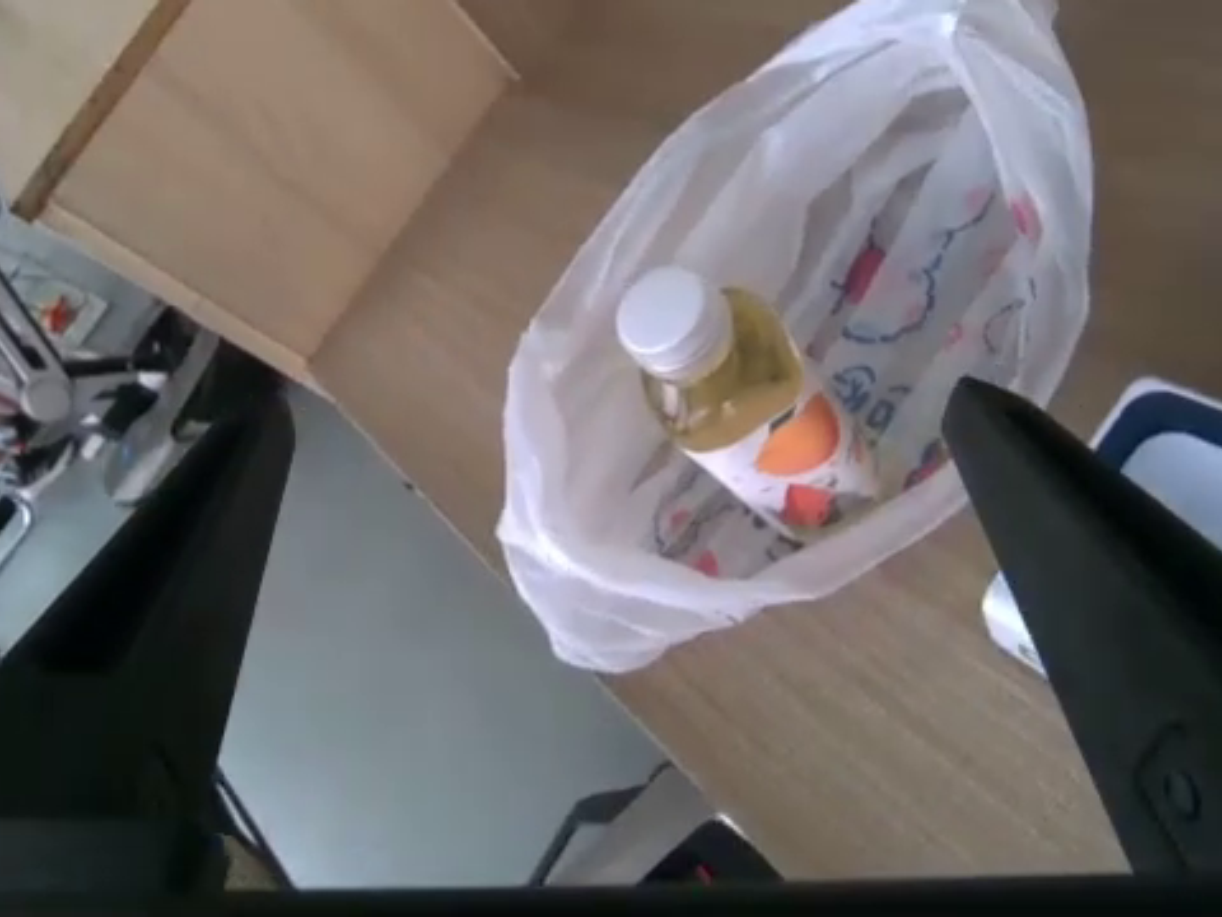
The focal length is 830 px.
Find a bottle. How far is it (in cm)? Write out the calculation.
Location: (749, 419)
Edge pixels: (677, 443), (800, 357)
Apparent size = √((800 − 677)² + (443 − 357)²) = 150 px
Real size ≈ 5.8 cm
Depth = focal length × real size / apparent size = 830 × 5.8 / 150 = 32.1 cm
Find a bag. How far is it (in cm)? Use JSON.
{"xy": [869, 189], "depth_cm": 47.3}
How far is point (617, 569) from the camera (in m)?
0.371
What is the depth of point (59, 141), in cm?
59.1
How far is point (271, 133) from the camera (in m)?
0.668
